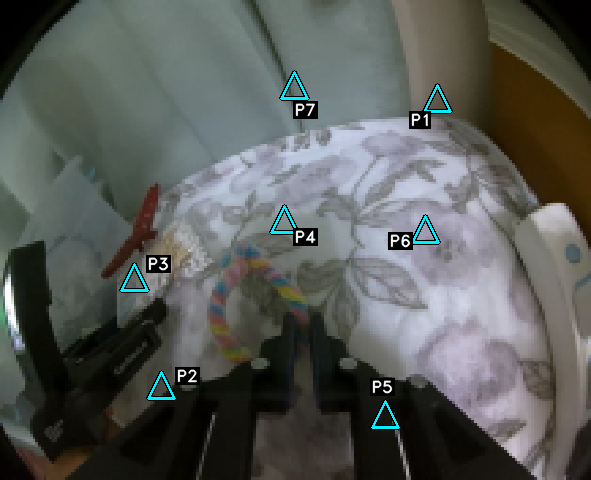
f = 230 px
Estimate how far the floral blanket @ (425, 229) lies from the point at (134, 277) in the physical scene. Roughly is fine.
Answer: 0.26 metres
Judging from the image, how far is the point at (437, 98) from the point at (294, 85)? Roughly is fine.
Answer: 0.16 metres
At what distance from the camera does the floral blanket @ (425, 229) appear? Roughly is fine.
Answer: 0.13 metres
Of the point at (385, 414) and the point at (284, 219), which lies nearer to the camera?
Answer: the point at (385, 414)
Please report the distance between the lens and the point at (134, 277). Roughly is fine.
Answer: 0.18 metres
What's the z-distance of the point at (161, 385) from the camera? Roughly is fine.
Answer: 0.14 metres
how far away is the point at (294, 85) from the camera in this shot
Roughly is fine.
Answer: 0.17 metres
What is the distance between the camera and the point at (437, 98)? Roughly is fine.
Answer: 0.17 metres
